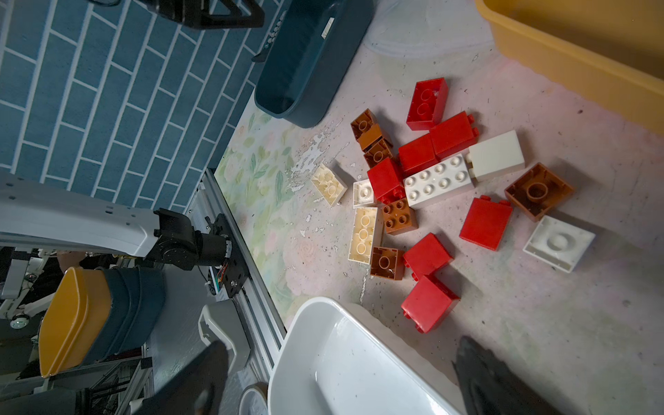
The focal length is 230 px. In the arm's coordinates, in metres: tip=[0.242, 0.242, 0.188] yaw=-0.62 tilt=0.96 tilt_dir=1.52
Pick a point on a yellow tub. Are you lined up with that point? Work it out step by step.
Yellow tub: at (547, 39)
Spot straight below the gripper: (438, 318)
Offset right in the image ≈ 0.107 m
Offset up in the image ≈ 0.182 m
Image right, in the arm's axes = (cos(yaw), sin(yaw)) = (cos(-0.62), sin(-0.62)) = (0.814, -0.581)
Image up, in the arm's axes = (-sin(yaw), cos(yaw)) = (0.581, 0.814)
Move = offset right · image right + offset up · image up = 0.107 · (0.814, -0.581) + 0.182 · (0.581, 0.814) = (0.193, 0.086) m
Goal = tip + move = (0.242, 0.242) + (0.193, 0.086) = (0.435, 0.328) m
Length of the move = √(0.193² + 0.086²) = 0.211 m
Lined up (within 0.02 m)? 0.211 ≥ 0.02, so no
